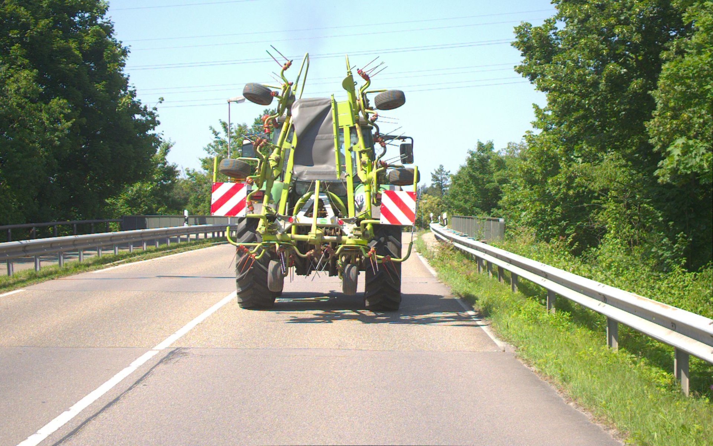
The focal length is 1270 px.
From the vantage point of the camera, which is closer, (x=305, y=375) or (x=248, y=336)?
(x=305, y=375)

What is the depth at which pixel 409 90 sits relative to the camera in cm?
1605

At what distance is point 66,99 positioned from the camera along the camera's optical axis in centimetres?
4127

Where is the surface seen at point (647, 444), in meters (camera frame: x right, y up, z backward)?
(1.83, -1.40, -7.94)

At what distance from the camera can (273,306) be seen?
17.4m

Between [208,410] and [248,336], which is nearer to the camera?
[208,410]

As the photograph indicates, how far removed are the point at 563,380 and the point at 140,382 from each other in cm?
363

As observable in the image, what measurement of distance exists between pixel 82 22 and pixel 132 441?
139 feet

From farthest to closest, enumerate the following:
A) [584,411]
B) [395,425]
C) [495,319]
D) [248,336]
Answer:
[495,319]
[248,336]
[584,411]
[395,425]

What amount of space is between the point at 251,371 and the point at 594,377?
10.1ft

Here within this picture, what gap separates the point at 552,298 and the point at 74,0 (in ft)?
113

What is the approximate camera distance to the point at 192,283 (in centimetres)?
2338

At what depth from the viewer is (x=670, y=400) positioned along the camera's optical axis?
951 cm

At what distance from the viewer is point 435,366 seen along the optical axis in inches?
474

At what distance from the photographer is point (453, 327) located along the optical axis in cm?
1591

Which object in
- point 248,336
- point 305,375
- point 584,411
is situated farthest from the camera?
point 248,336

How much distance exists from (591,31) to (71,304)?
1252cm

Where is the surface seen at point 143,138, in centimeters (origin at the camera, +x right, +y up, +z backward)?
(-831, 314, -5013)

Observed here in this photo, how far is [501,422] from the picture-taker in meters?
9.04

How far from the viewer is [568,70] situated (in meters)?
26.3

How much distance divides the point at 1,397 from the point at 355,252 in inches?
255

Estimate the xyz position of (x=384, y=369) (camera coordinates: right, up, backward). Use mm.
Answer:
(287, -1388, -11811)

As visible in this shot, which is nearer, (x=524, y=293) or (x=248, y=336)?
(x=248, y=336)
